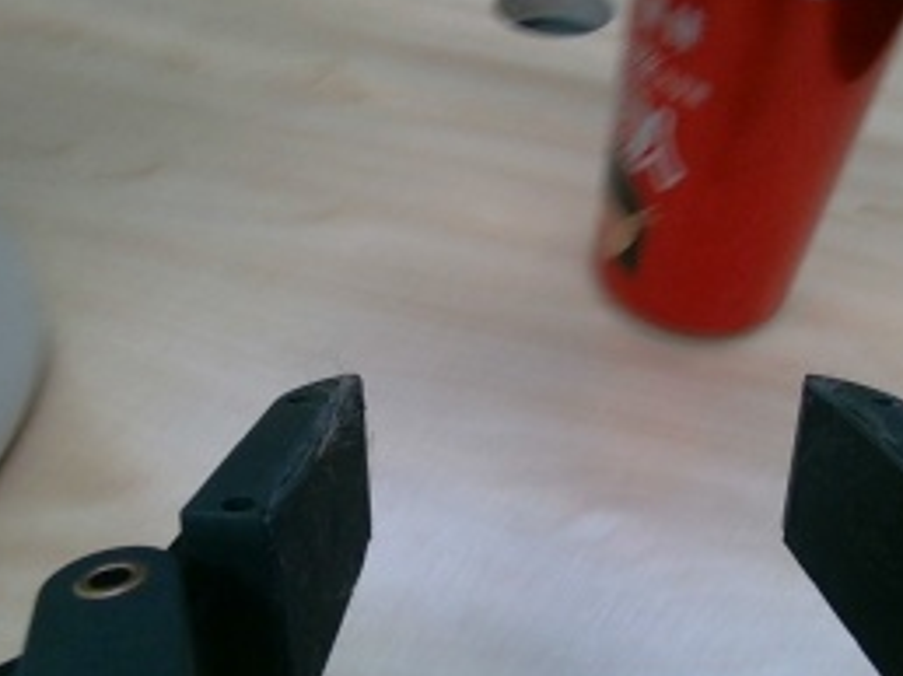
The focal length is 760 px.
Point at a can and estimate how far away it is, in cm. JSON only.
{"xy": [750, 61], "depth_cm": 15.3}
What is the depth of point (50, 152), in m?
0.24
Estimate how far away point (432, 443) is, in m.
0.18
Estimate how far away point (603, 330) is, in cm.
20.6
